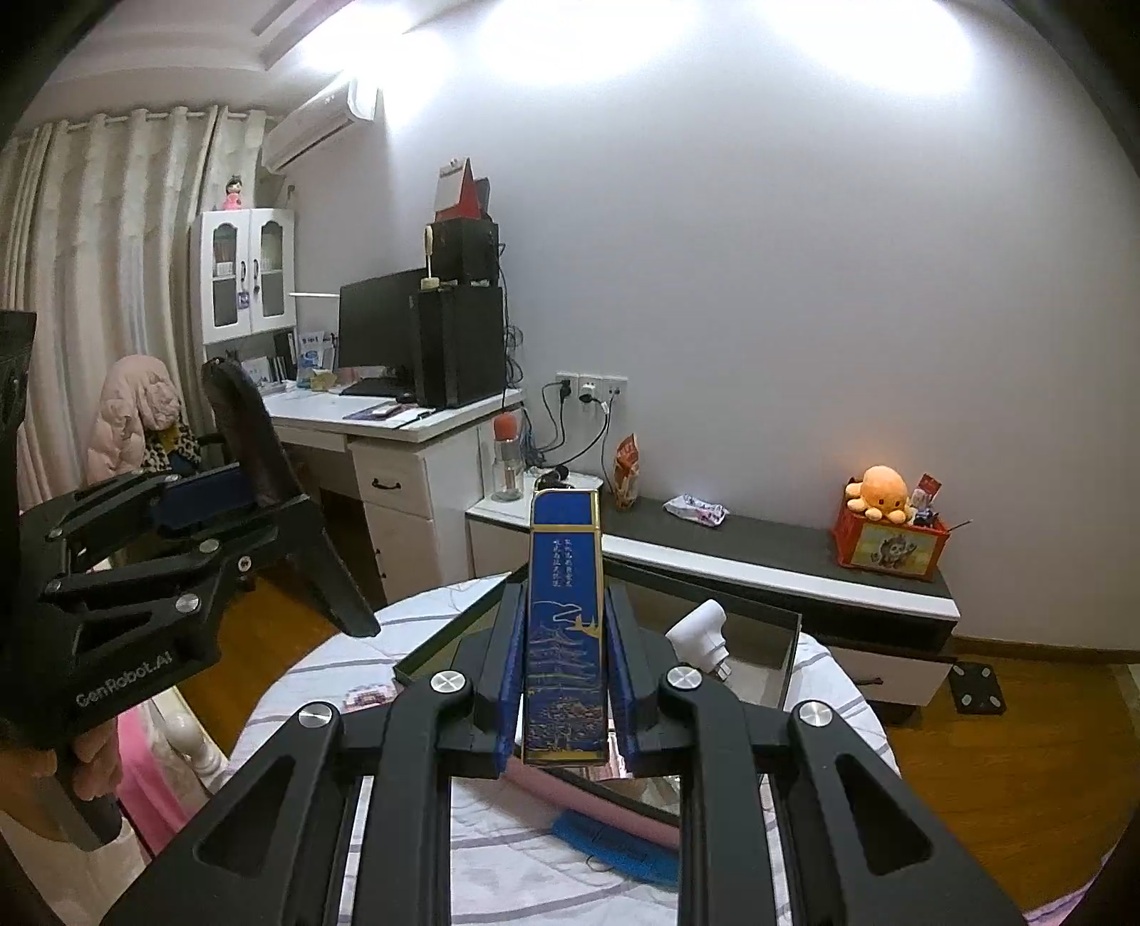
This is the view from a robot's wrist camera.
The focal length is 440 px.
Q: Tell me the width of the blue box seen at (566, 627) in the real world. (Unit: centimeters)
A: 1.7 cm
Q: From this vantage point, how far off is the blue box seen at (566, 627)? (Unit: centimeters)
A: 9.9 cm
